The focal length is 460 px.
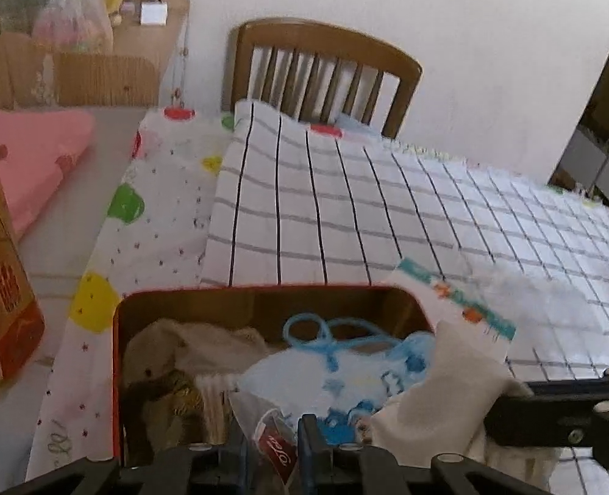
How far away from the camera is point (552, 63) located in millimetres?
1199

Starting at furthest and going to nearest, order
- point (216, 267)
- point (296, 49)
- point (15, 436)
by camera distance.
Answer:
point (296, 49), point (216, 267), point (15, 436)

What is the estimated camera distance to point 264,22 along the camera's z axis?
3.262 feet

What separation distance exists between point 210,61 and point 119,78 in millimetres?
648

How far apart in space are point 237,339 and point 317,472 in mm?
179

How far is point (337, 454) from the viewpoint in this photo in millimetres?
97

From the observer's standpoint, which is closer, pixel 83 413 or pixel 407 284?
pixel 83 413

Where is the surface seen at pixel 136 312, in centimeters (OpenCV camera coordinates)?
(-9.3, 3.4, 23.8)

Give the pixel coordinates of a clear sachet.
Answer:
[272, 433]

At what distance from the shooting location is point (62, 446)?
0.694ft

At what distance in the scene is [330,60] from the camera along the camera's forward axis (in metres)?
1.10

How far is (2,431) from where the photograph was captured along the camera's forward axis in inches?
8.20

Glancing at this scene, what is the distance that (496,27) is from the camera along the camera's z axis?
1123 mm

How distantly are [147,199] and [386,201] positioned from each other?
0.24m

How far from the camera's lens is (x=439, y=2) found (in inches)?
42.10

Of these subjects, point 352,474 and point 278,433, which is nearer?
point 352,474

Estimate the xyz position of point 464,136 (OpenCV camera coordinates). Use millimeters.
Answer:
(503, -359, 1355)

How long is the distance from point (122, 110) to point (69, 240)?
0.818ft
